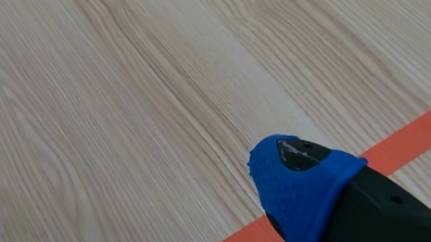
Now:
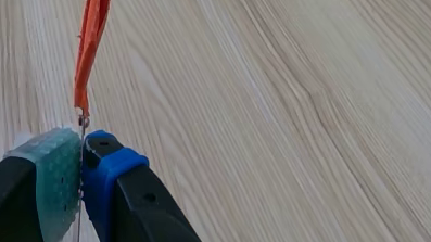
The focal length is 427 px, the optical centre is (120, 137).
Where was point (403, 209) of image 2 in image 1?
[182, 76]
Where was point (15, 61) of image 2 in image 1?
out of view
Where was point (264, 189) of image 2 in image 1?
[77, 86]
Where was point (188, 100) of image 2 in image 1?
[9, 31]
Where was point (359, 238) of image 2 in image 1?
[152, 104]
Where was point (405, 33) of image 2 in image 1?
out of view
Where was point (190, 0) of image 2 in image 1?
out of view
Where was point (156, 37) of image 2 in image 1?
out of view
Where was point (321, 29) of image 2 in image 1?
out of view
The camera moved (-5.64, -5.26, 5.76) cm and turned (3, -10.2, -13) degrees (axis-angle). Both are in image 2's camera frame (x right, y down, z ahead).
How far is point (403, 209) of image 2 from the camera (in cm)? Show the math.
Match in image 1: (182, 76)
Lens distortion: too large to triangulate
Depth by eye: about 24.3 cm
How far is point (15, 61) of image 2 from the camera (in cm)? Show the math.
Match in image 1: out of view, so can't triangulate
Depth by eye: about 34.3 cm
